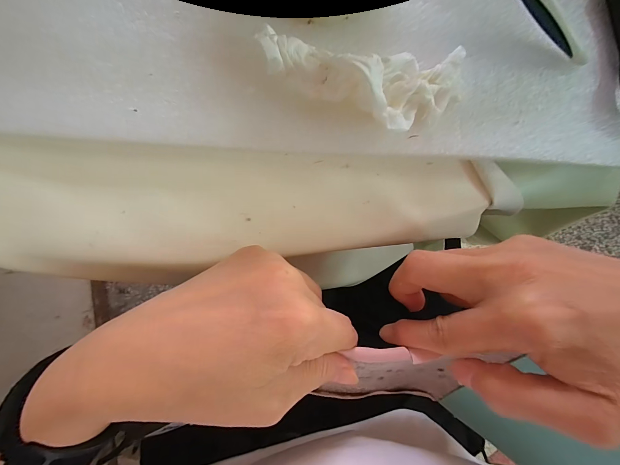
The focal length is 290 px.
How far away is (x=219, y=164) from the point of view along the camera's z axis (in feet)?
0.532

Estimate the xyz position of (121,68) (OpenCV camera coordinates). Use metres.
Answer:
(-0.096, -0.083, 0.147)

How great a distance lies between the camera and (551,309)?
0.113 meters

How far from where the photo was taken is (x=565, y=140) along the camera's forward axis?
18.7 cm

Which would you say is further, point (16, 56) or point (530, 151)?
point (530, 151)

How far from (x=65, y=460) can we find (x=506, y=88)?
30.7cm

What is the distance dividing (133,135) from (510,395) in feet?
0.709

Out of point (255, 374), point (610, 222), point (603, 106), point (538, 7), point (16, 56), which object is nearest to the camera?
point (255, 374)

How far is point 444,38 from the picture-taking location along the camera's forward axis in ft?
0.581

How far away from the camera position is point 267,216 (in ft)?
0.553

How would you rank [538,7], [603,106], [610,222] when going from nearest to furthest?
[538,7], [603,106], [610,222]

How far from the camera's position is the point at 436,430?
213 mm

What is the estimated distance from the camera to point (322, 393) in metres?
0.184

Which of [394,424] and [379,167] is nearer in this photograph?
[379,167]

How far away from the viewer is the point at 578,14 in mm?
191

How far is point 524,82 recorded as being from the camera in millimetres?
183

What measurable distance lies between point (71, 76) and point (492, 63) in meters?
0.237

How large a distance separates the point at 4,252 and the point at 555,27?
0.323 meters

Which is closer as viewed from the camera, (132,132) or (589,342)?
(589,342)

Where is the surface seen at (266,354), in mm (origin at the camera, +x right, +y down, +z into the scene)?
(-16, 46, 108)

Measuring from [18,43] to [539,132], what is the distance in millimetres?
292

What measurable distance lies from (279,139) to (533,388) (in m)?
0.170

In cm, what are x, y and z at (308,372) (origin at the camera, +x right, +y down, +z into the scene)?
(-0.1, 6.5, 13.3)
